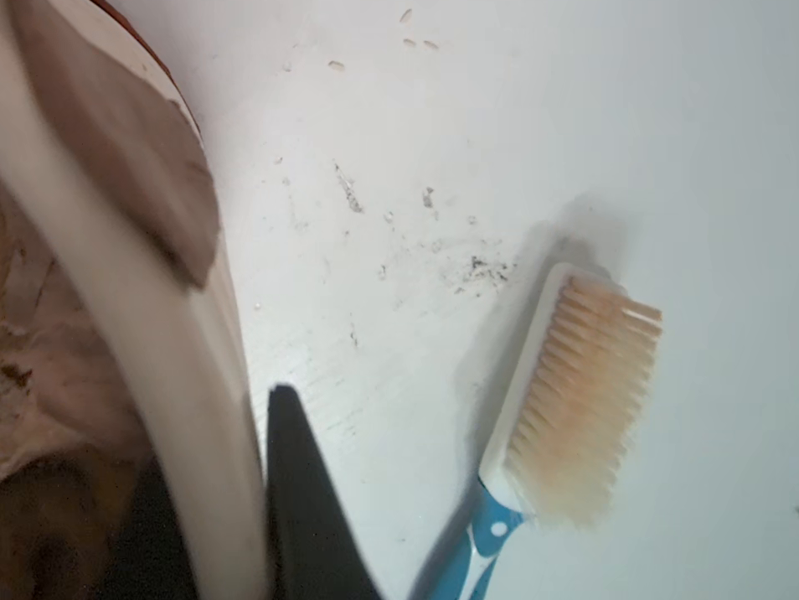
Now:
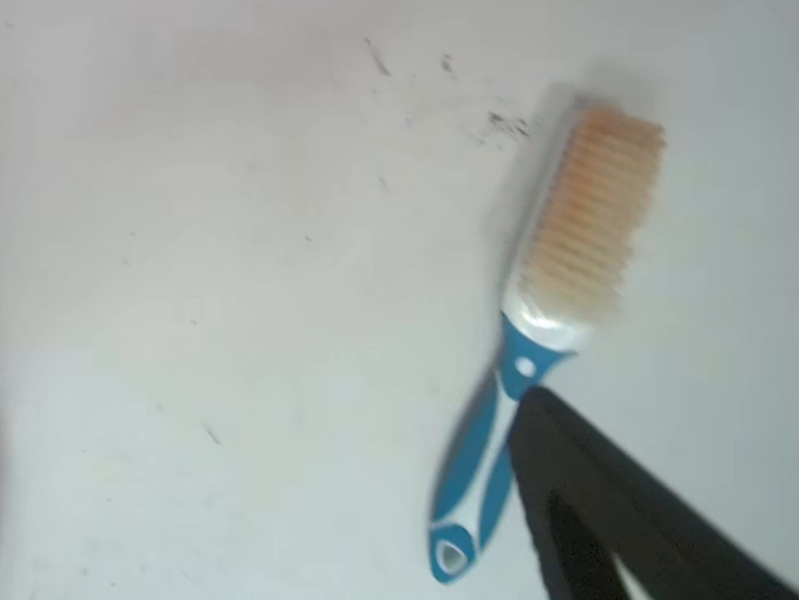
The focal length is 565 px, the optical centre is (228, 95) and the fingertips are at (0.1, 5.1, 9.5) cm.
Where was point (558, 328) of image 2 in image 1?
[536, 504]
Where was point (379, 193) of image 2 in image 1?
[350, 352]
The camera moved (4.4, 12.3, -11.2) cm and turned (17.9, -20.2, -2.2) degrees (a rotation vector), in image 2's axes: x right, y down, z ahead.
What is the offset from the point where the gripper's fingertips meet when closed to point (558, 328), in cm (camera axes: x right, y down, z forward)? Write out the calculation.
In image 1: (536, 504)
Lens distortion: small
With the camera's turn undone = (536, 504) rotated by (-17.9, 20.2, 2.2) degrees = (1127, 1234)
Shift in y = 1234 - 328 = 906 px
Pixels from centre = 1234 - 95 = 1139 px
Depth = (focal length * move down - pixels from centre * move ahead) / shift = (565 * 12.3 - 1139 * (-11.2)) / 906 = (6949.5 - (-12756.8)) / 906 = 19706.3 / 906 = 21.8 cm
Right of the camera ~ 12.7 cm
Down from the camera ~ 8.5 cm
Offset = (right, down, depth) - fingertips = (12.7, 8.5, 21.8) - (0.1, 5.1, 9.5) = (12.6, 3.4, 12.3) cm
Would closing now pinch that exact spot? no
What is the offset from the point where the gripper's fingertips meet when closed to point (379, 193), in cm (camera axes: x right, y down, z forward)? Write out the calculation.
In image 1: (350, 352)
Lens distortion: small
With the camera's turn undone = (350, 352) rotated by (-17.9, 20.2, 2.2) degrees = (638, 705)
Shift in y = 705 - 193 = 512 px
Pixels from centre = 705 - 95 = 610 px
Depth = (focal length * move down - pixels from centre * move ahead) / shift = (565 * 12.3 - 610 * (-11.2)) / 512 = (6949.5 - (-6832)) / 512 = 13781.5 / 512 = 26.9 cm
Right of the camera ~ 7.2 cm
Down from the camera ~ 4.4 cm
Offset = (right, down, depth) - fingertips = (7.2, 4.4, 26.9) - (0.1, 5.1, 9.5) = (7.1, -0.7, 17.4) cm
Would closing now pinch that exact spot? no
